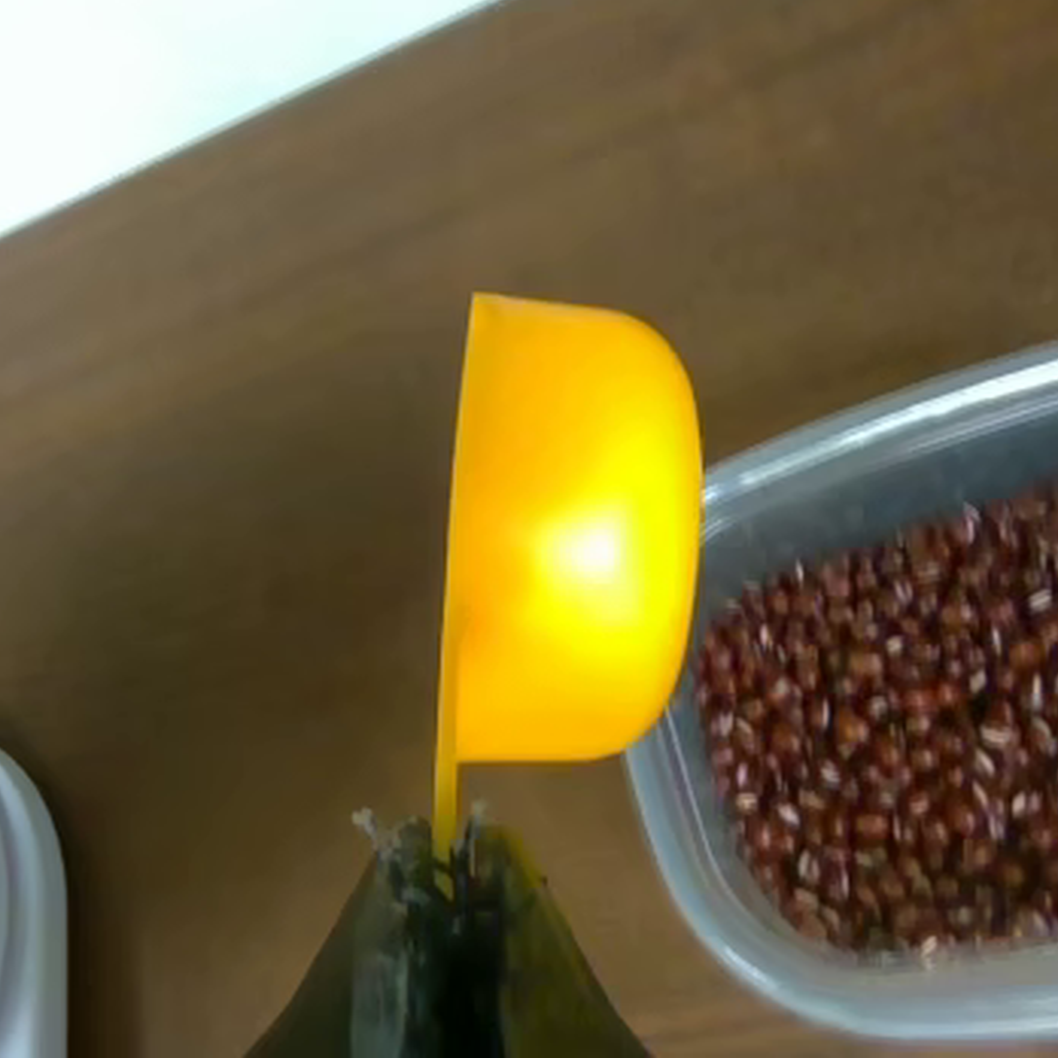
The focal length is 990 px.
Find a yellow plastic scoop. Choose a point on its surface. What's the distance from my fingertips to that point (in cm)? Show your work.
Where the fingertips would meet: at (463, 872), depth ≈ 9.5 cm
Yellow plastic scoop: at (579, 469), depth ≈ 11.0 cm
Forward = object depth − fingertip depth = 11.0 − 9.5 = 1.5 cm
Right of the fingertips ≈ 1.3 cm
Down from the fingertips ≈ -3.9 cm
Straight-line distance = √(forward² + right² + down²) = √(1.5² + 1.3² + (-3.9)²) = 4.4 cm
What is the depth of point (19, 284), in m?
0.48
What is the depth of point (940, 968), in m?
0.17
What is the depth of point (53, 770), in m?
0.35
